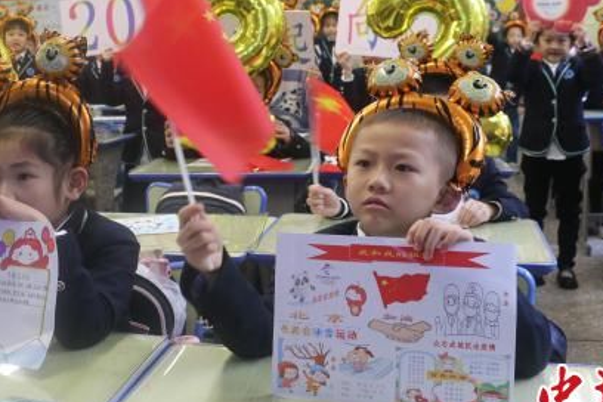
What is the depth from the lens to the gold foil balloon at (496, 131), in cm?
280.9
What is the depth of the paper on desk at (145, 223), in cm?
235.5
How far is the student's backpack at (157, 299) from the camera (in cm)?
156.1
